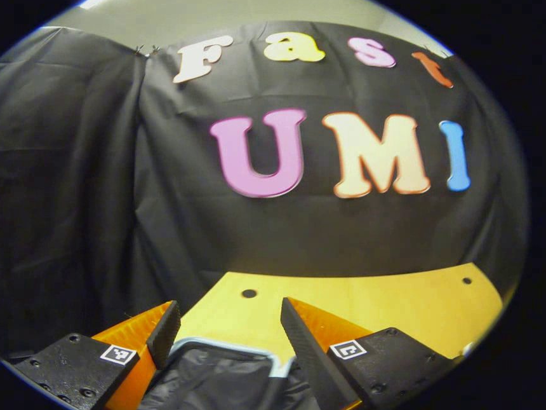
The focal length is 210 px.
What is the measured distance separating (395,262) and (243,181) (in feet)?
2.093

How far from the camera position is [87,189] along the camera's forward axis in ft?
1.643

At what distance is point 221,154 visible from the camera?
64.2cm

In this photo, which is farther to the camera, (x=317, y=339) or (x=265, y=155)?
(x=265, y=155)

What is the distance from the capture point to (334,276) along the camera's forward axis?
0.679 meters

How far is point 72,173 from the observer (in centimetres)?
43.3

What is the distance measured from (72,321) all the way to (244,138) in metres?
0.998

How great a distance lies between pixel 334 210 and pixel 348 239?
0.410ft

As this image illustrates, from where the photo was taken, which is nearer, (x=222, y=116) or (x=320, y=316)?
(x=320, y=316)

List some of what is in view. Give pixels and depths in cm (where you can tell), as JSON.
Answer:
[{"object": "black cloth wall", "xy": [75, 206], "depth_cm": 45.0}, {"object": "bare yellow worktop", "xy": [393, 301]}]

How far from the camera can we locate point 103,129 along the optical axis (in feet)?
1.755

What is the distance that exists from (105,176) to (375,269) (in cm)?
109.4

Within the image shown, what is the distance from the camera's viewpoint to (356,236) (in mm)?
633

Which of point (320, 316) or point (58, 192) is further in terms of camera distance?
point (58, 192)

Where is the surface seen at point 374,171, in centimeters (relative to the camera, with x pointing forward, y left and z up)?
(57.5, -32.2, 11.7)

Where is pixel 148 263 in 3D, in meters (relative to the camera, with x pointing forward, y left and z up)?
(0.762, 0.554, -0.305)

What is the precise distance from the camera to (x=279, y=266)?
70.7 centimetres

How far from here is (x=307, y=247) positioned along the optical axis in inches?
26.44
